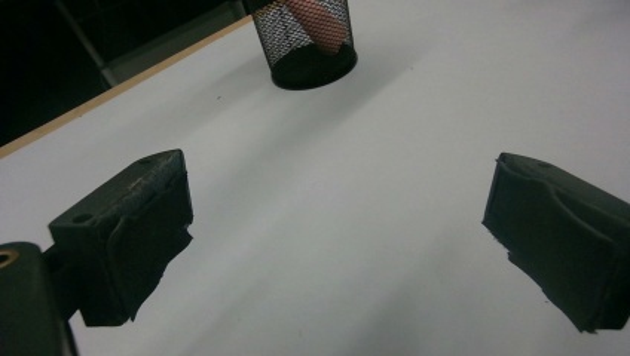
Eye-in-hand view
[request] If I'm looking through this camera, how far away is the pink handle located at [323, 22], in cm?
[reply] 25.0 centimetres
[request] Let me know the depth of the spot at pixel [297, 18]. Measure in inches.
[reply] 9.7 inches
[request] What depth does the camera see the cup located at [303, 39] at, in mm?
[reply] 259 millimetres
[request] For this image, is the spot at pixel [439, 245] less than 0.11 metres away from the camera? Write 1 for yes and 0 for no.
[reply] 0
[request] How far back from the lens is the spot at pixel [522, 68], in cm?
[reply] 23.4 centimetres
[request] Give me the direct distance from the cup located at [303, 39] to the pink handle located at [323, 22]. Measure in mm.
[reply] 20 millimetres
